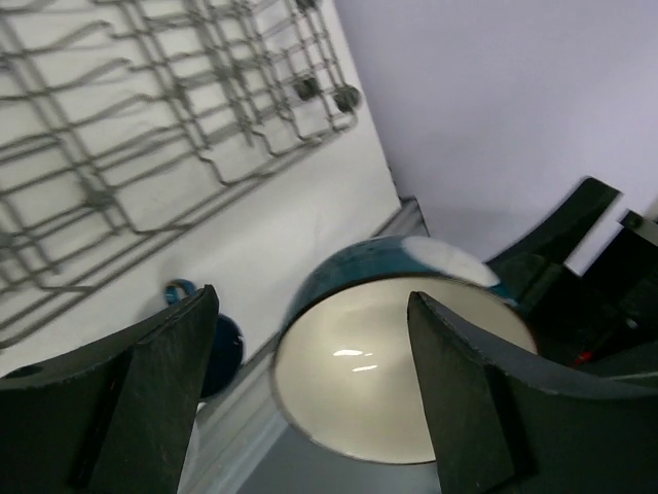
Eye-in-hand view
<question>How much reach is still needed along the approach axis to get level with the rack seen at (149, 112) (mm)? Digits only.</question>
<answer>258</answer>
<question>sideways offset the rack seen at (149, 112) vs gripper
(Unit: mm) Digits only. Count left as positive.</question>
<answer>+166</answer>
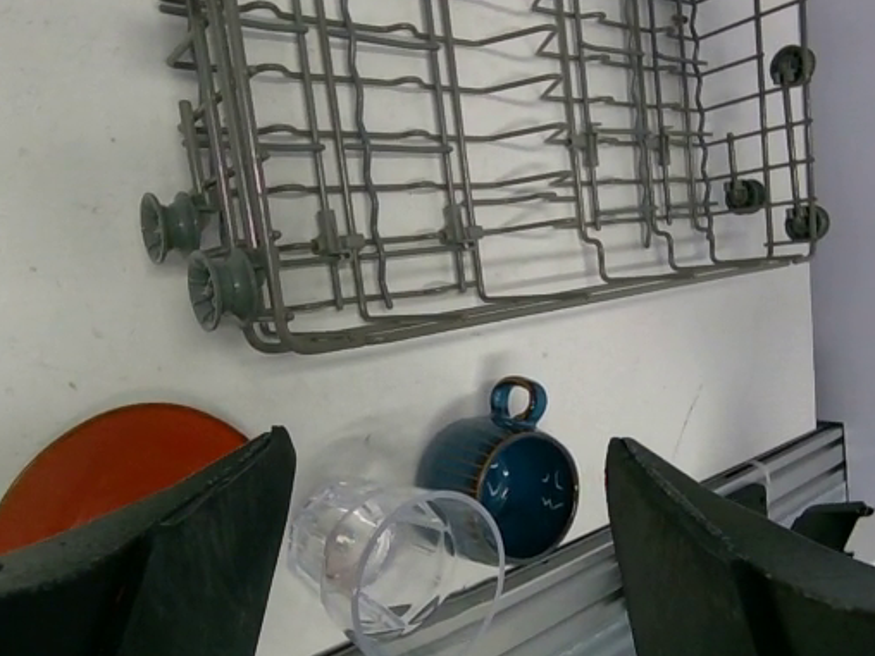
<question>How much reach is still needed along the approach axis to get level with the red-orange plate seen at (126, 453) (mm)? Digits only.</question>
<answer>73</answer>
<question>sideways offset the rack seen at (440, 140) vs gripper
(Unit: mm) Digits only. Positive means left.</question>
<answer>+18</answer>
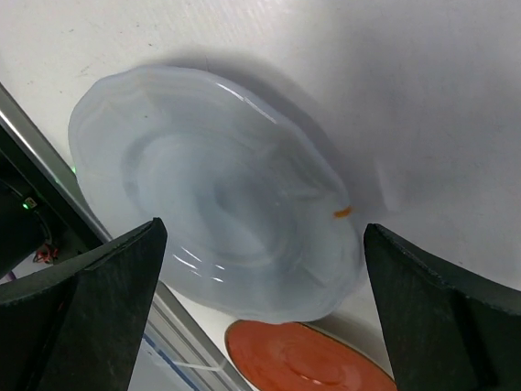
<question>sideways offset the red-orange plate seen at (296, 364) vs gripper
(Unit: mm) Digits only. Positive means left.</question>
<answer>-19</answer>
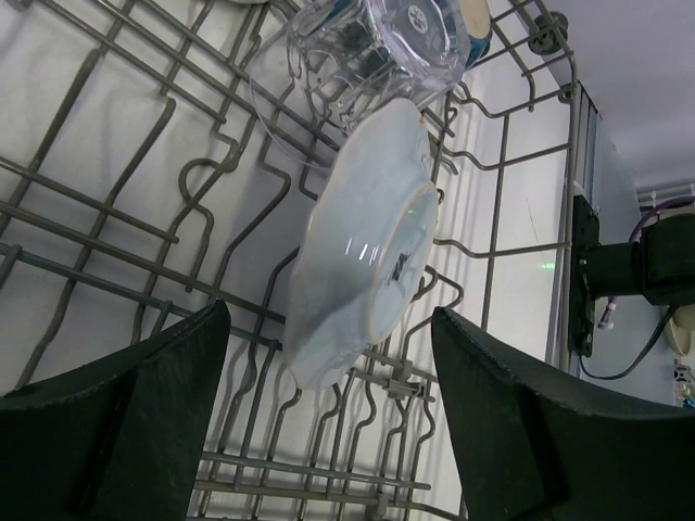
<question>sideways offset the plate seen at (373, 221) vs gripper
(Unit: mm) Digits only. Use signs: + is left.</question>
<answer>-16</answer>
